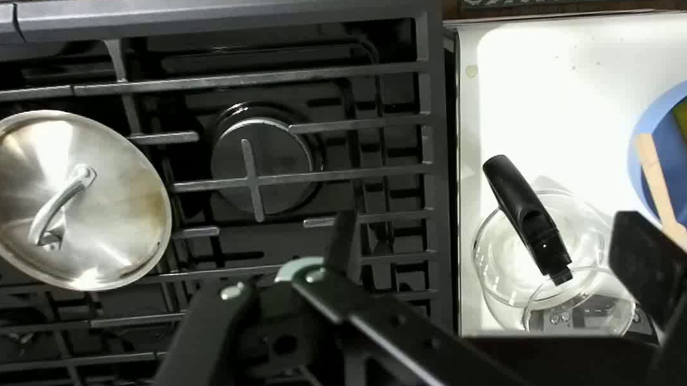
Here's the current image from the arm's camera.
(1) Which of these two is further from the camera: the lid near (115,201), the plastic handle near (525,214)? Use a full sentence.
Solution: Between the lid near (115,201) and the plastic handle near (525,214), the greater distance from the camera belongs to the lid.
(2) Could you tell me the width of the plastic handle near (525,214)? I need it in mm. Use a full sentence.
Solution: To fit around the plastic handle near (525,214), the fingers should spread 30 millimeters.
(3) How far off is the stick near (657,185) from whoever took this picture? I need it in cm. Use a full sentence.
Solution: The stick near (657,185) is at a depth of 45.7 centimeters.
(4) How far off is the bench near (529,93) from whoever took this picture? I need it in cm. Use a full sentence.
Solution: The camera sees the bench near (529,93) at a depth of 47.6 centimeters.
